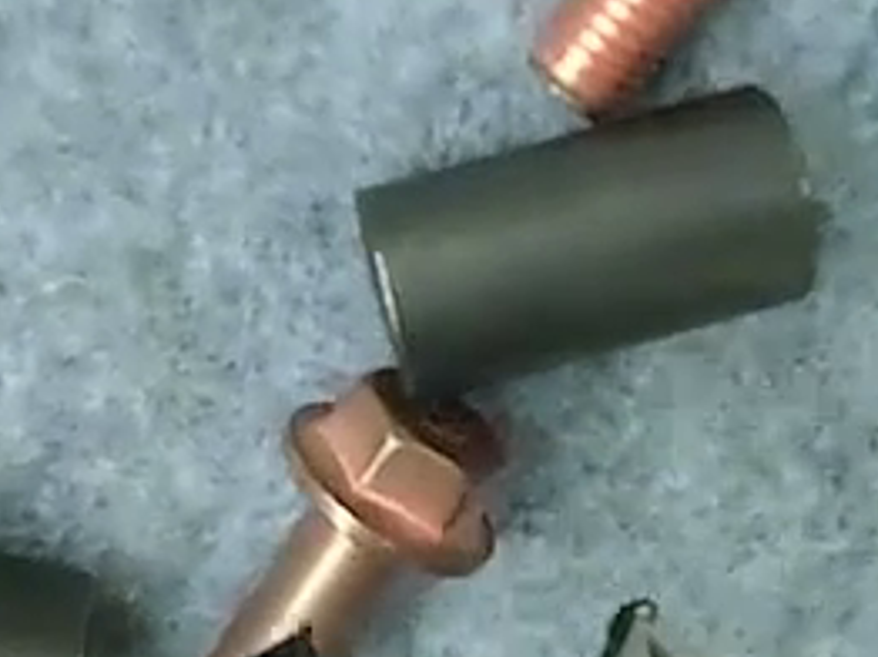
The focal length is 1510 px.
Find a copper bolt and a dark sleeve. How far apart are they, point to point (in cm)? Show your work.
Copper bolt: at (380, 491), depth ≈ 12.2 cm
Dark sleeve: at (591, 239), depth ≈ 11.5 cm
Offset in the image plane ≈ 2.5 cm
Depth offset = 12.2 - 11.5 = 0.7 cm
Total distance = √(offset in the image plane² + depth offset²) = √(2.5² + 0.7²) = 2.6 cm
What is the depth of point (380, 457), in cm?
12.2
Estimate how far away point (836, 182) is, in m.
0.133
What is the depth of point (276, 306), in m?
0.130
